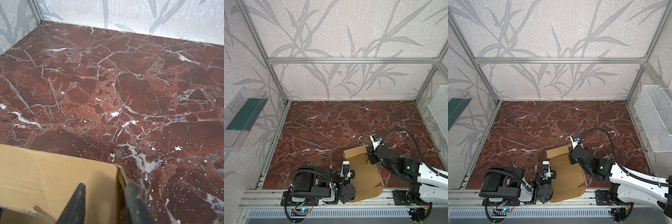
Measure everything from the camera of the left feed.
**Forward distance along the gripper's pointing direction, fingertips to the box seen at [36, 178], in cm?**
2 centimeters from the fingertips.

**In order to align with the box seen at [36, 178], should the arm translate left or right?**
Hmm, left.

